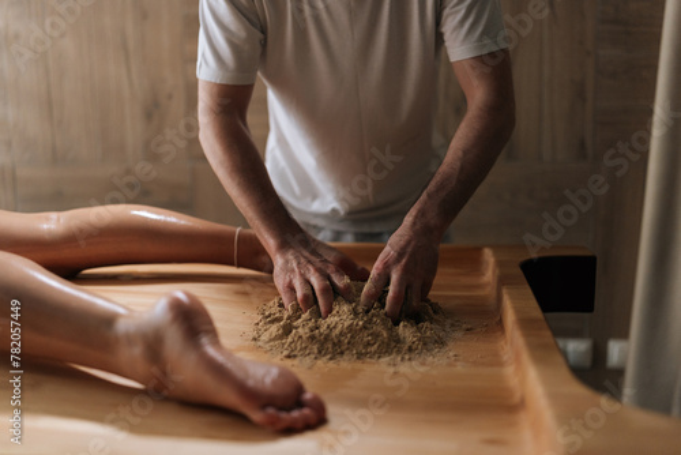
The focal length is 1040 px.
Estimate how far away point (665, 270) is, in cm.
204.5
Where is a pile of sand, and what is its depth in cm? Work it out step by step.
Pixel: (352, 331)
Opposite edges: (254, 331), (455, 331)
Apparent span = 455 - 254 = 201 px
Physical span ≈ 32.0 cm
Depth = focal length * physical span / apparent span = 1040 * 32.0 / 201 = 165.6 cm
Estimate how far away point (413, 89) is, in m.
2.201
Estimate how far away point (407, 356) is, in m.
1.601
